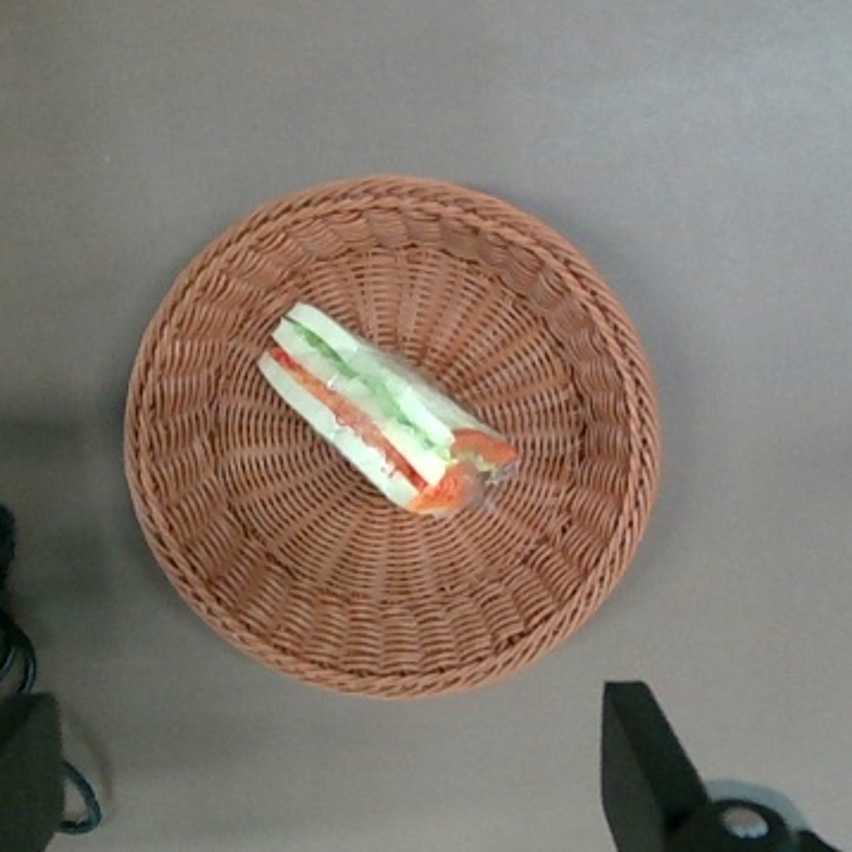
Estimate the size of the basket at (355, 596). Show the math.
Real size ≈ 28.9 cm
Edge pixels: (127, 436), (658, 436)
Size in the image = 658 − 127 = 531 px
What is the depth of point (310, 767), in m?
0.603
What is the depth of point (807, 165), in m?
0.533
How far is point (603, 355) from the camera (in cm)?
50.8
